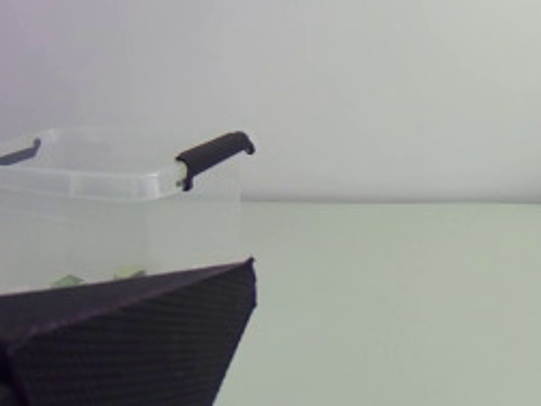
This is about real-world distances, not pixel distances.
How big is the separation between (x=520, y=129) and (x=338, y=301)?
1.495ft

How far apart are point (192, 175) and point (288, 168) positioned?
0.501 meters

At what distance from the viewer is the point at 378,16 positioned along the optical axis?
2.341 feet

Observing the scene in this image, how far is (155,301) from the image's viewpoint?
2.88 inches

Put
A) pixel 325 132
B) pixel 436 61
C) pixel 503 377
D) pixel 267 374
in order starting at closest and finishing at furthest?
pixel 503 377
pixel 267 374
pixel 436 61
pixel 325 132

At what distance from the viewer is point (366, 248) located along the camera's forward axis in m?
0.616

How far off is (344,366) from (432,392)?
0.078m

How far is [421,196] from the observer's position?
78.7 cm

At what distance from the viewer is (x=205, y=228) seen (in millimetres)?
401

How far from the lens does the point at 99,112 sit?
889 millimetres

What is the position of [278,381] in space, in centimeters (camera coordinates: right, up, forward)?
(0.0, -14.4, 38.0)

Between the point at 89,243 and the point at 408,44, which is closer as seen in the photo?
the point at 89,243

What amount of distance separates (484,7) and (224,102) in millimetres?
456

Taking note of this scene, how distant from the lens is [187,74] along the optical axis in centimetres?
82.1

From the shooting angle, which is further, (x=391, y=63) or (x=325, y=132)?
(x=325, y=132)

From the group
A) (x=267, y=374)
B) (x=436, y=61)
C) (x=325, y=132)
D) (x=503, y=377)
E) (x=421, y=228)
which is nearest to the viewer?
(x=503, y=377)

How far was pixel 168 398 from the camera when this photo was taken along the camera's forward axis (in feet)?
0.247

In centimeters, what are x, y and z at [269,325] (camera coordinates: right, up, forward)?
(-0.5, -11.7, 46.3)

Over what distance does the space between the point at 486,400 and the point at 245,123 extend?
0.610 meters

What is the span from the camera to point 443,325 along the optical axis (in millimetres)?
427

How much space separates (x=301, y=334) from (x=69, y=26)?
742mm

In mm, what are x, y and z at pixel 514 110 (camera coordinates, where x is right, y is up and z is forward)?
(388, 147, 705)

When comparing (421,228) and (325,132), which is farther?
(325,132)
